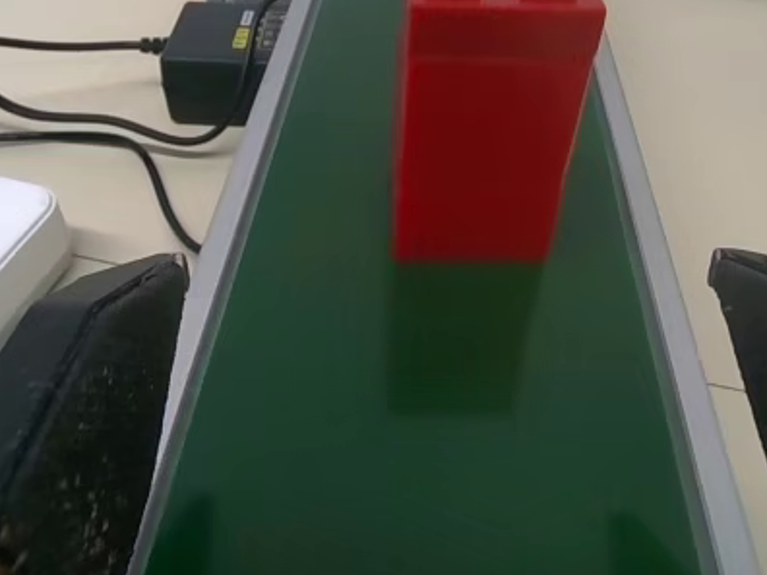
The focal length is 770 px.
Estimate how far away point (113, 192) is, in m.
0.273
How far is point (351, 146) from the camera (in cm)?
18.4
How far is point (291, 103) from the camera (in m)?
0.196
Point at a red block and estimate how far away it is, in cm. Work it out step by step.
Pixel: (500, 35)
Edge pixels: (399, 99), (581, 110)
Apparent size = sqrt((581 - 399)^2 + (110 - 99)^2) = 182 px
Physical size ≈ 3.1 cm
Depth = focal length * physical size / apparent size = 770 * 3.1 / 182 = 13.1 cm
